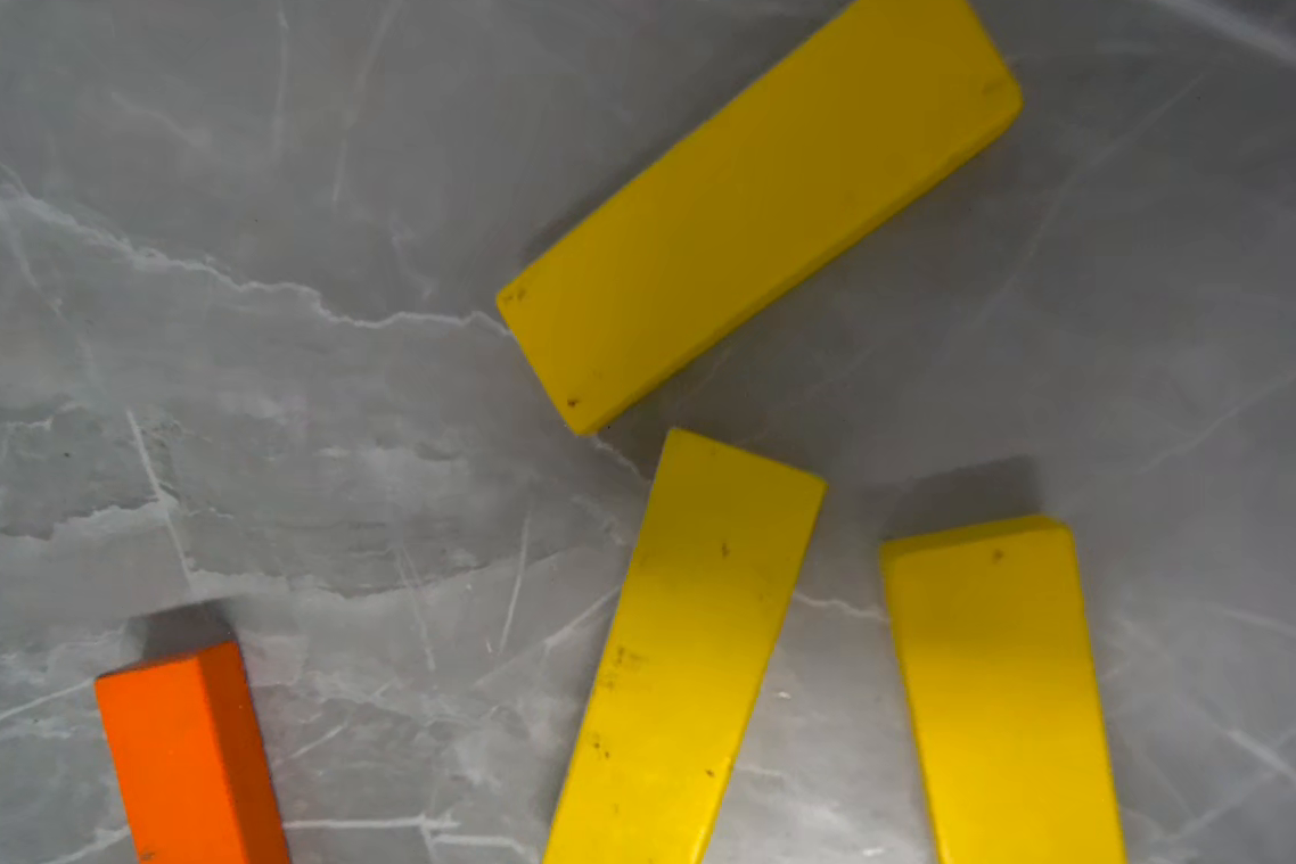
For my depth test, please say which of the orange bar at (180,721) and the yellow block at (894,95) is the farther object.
orange bar
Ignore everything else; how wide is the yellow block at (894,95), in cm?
3.1
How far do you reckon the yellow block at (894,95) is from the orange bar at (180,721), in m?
0.183
